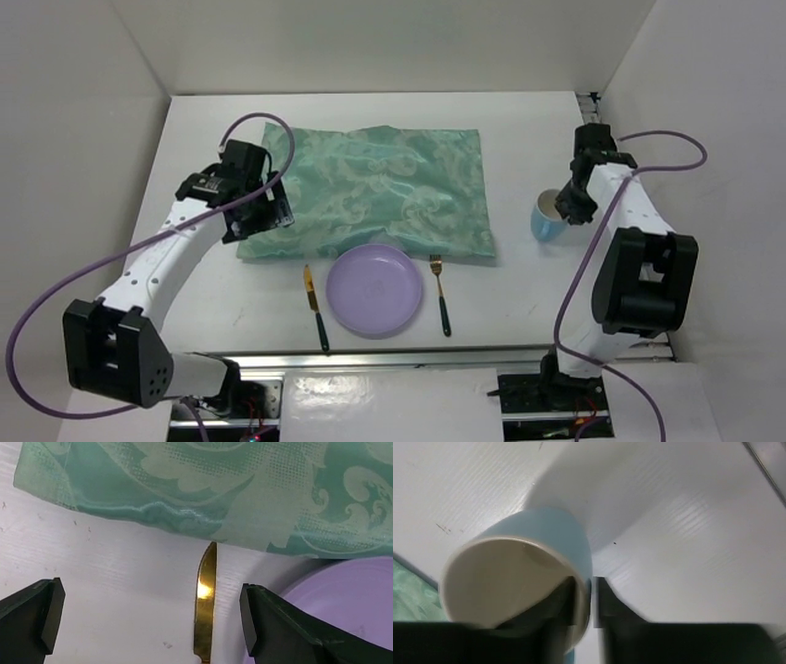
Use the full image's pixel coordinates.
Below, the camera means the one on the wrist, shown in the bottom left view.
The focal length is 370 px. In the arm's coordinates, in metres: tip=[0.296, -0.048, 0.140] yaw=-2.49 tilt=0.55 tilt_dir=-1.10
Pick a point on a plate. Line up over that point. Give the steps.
Plate: pixel (372, 616)
Going straight down, the gripper lands at: (140, 520)
Gap right in the image ≈ 0.203 m
Gap up in the image ≈ -0.095 m
Image right, in the arm's axes = (cos(yaw), sin(yaw)) = (cos(-2.49), sin(-2.49)) = (-0.795, -0.606)
Image up, in the arm's axes = (-sin(yaw), cos(yaw)) = (0.606, -0.795)
Move = gap right × image right + gap up × image up = 0.203 × (-0.795, -0.606) + (-0.095) × (0.606, -0.795) = (-0.219, -0.047) m
Goal = tip + move = (0.296, -0.048) + (-0.219, -0.047) = (0.077, -0.095) m
Distance to move = √((-0.219)² + (-0.047)²) = 0.224 m
Already lined up (within 0.02 m)? 0.224 ≥ 0.02, so no
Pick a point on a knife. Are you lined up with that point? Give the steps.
Knife: pixel (205, 629)
Going straight down, the gripper lands at: (140, 520)
Gap right in the image ≈ 0.055 m
Gap up in the image ≈ -0.102 m
Image right, in the arm's axes = (cos(yaw), sin(yaw)) = (cos(-2.49), sin(-2.49)) = (-0.795, -0.606)
Image up, in the arm's axes = (-sin(yaw), cos(yaw)) = (0.606, -0.795)
Move = gap right × image right + gap up × image up = 0.055 × (-0.795, -0.606) + (-0.102) × (0.606, -0.795) = (-0.106, 0.048) m
Goal = tip + move = (0.296, -0.048) + (-0.106, 0.048) = (0.190, 0.000) m
Distance to move = √((-0.106)² + 0.048²) = 0.116 m
Lined up (within 0.02 m)? 0.116 ≥ 0.02, so no
